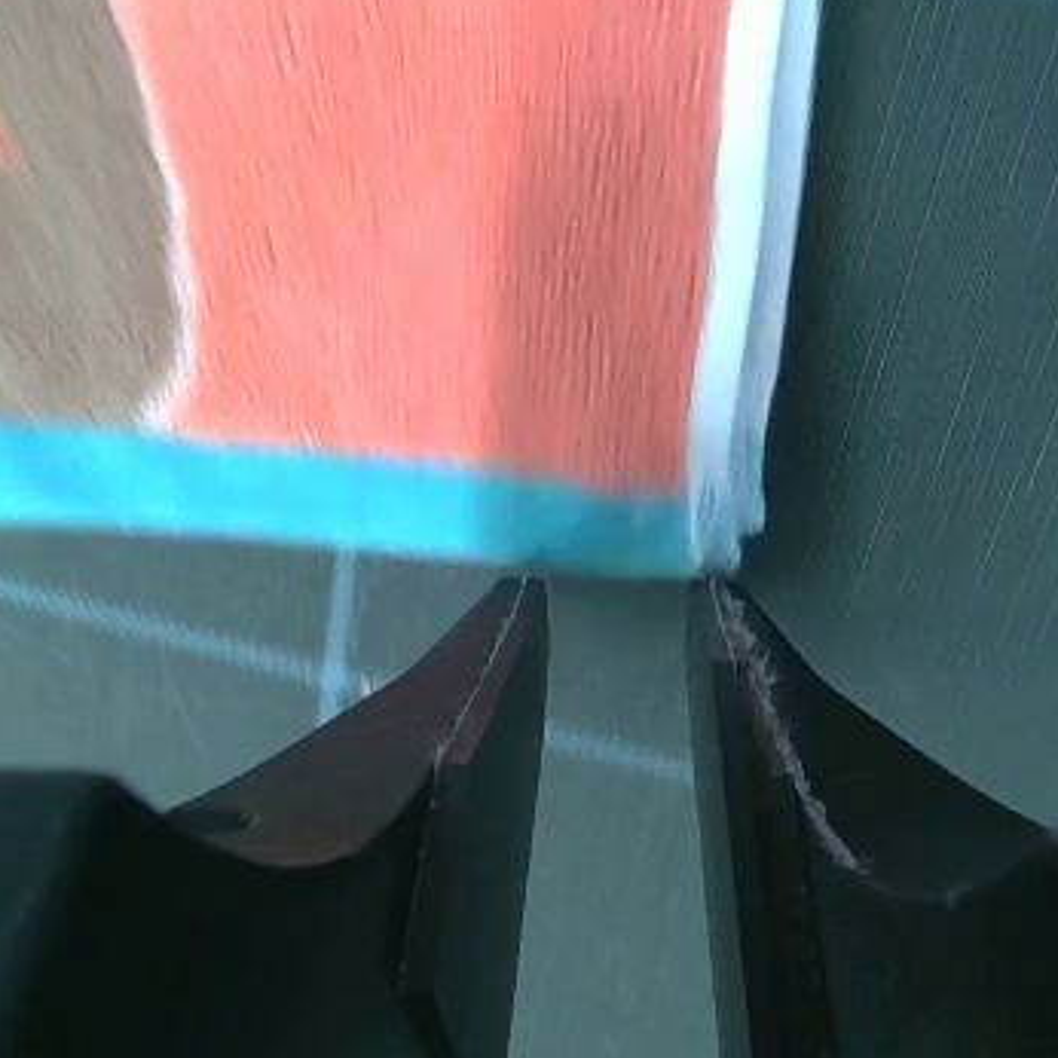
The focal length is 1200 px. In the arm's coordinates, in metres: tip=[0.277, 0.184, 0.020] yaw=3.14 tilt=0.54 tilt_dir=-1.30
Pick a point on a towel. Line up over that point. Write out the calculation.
Towel: pixel (206, 136)
Spot straight below the gripper: (623, 586)
Offset right in the image ≈ -0.047 m
Offset up in the image ≈ 0.057 m
Image right, in the arm's axes = (cos(yaw), sin(yaw)) = (cos(3.14), sin(3.14)) = (-1.000, 0.002)
Image up, in the arm's axes = (-sin(yaw), cos(yaw)) = (-0.002, -1.000)
Move = offset right × image right + offset up × image up = -0.047 × (-1.000, 0.002) + 0.057 × (-0.002, -1.000) = (0.047, -0.057) m
New position = tip + move = (0.277, 0.184) + (0.047, -0.057) = (0.324, 0.127) m
Length of the move = √(0.047² + (-0.057)²) = 0.074 m
Lined up before the move (within 0.02 m)? 0.074 ≥ 0.02, so no
